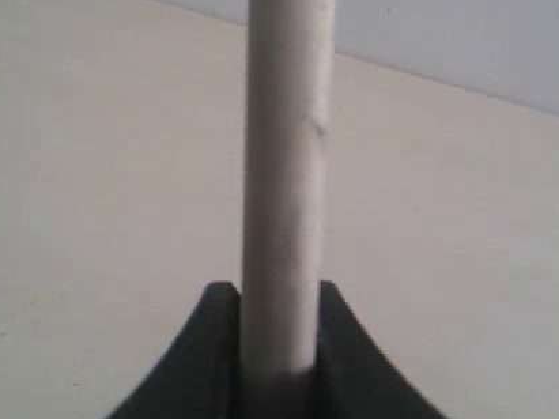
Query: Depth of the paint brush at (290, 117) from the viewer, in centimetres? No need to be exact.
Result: 8cm
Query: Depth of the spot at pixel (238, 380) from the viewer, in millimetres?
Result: 94mm
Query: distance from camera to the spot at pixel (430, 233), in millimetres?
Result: 365mm
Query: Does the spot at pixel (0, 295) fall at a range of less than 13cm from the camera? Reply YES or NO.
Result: NO
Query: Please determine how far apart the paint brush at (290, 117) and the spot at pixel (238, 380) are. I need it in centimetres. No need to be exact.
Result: 4cm
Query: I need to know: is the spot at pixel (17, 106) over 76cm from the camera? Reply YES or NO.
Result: NO
